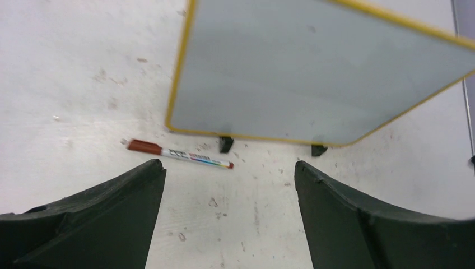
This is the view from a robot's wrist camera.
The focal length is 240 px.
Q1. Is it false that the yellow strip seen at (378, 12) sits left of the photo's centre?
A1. yes

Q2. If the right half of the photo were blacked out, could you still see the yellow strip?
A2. no

